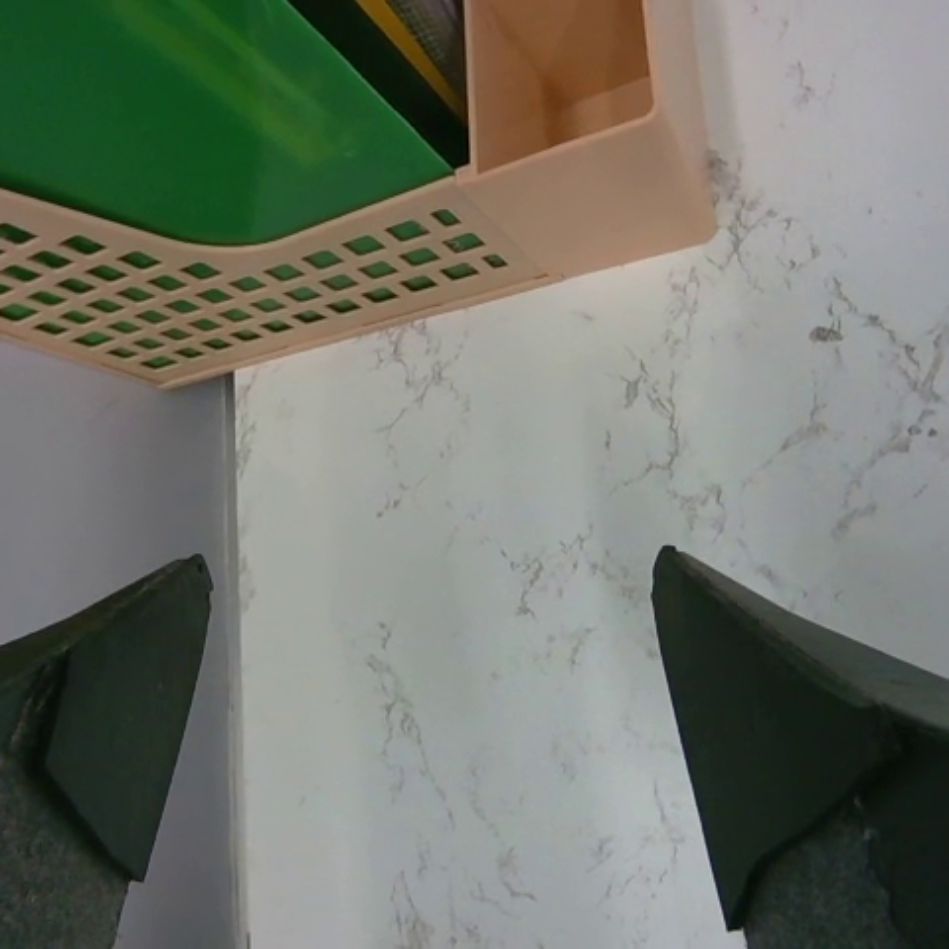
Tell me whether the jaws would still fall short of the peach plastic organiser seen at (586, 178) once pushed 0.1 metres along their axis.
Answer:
yes
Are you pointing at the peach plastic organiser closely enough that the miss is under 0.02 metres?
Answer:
no
